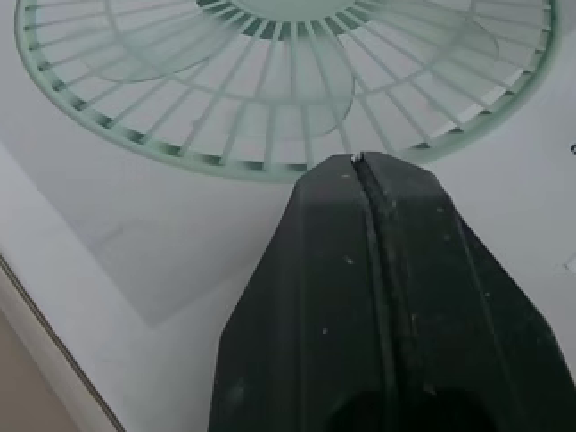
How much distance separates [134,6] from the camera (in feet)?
0.46

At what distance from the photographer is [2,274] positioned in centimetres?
10.4

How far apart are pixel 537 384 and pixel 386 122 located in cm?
6.4

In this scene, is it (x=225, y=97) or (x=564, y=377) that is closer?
(x=564, y=377)

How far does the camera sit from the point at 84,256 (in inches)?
4.05

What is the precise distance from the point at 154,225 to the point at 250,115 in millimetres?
26

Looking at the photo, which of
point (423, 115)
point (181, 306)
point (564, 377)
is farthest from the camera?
point (423, 115)

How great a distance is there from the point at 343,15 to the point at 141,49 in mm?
40

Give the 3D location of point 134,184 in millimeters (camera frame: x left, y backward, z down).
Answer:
(24, -111, -5)

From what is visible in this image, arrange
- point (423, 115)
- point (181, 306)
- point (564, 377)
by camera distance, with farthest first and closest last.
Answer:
1. point (423, 115)
2. point (181, 306)
3. point (564, 377)

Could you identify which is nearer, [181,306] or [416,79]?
[181,306]

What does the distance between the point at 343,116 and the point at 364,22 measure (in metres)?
0.03

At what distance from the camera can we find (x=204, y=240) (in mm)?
104

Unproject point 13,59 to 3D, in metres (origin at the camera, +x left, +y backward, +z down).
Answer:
(0.051, -0.131, -0.029)

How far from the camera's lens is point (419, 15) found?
0.14 m

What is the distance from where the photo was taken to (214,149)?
0.12 m

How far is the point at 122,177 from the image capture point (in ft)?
0.37

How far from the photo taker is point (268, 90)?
123mm

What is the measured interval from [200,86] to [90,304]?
45 mm

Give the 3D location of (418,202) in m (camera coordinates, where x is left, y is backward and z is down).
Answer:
(-0.015, -0.079, -0.002)

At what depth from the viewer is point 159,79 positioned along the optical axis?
0.411 ft

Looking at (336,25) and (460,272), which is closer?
(460,272)
